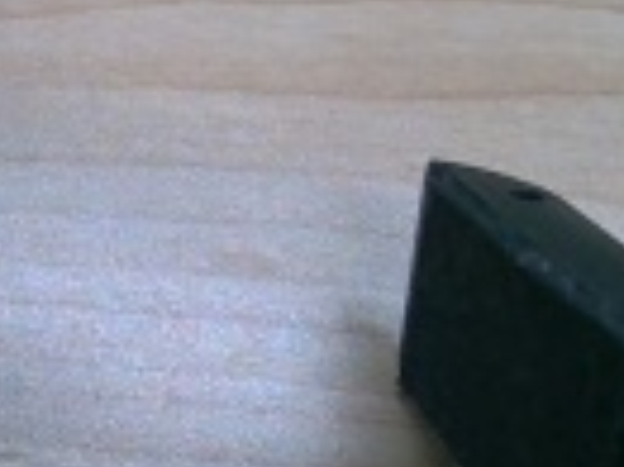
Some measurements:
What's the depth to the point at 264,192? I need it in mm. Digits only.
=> 121
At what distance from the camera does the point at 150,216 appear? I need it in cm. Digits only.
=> 11.6
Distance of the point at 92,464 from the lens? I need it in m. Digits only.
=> 0.102
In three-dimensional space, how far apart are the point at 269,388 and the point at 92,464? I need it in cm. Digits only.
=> 2.0
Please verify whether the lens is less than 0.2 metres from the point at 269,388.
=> Yes.
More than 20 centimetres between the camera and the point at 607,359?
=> No.
